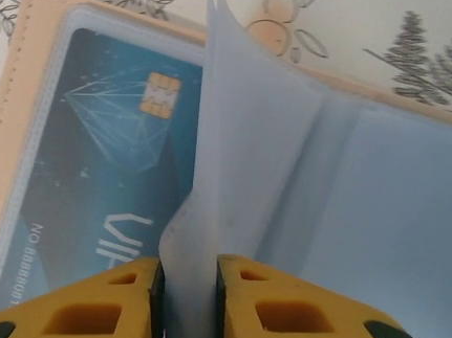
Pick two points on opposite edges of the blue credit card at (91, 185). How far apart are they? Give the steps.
Real span: about 4.3 cm
Endpoints: (33, 168), (175, 211)
Span in the image = sqrt((175 - 33)^2 + (211 - 168)^2) = 148 px
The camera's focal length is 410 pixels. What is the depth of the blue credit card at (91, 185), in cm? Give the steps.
Depth = focal length * real span / span in the image = 410 * 4.3 / 148 = 11.9 cm
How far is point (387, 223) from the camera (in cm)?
11.2
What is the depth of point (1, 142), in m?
0.121
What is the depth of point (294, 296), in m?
0.072
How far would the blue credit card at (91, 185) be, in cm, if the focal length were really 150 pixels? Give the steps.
Depth = focal length * real span / span in the image = 150 * 4.3 / 148 = 4.4 cm
